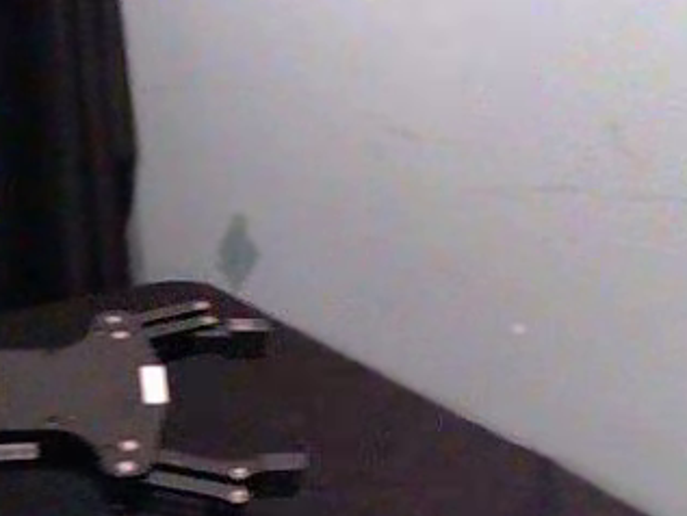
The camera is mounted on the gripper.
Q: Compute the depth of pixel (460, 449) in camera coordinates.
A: approx. 54.9 cm
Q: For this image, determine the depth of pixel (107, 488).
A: approx. 30.1 cm
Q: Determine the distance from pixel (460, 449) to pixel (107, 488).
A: approx. 29.8 cm
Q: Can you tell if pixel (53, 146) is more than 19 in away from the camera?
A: yes
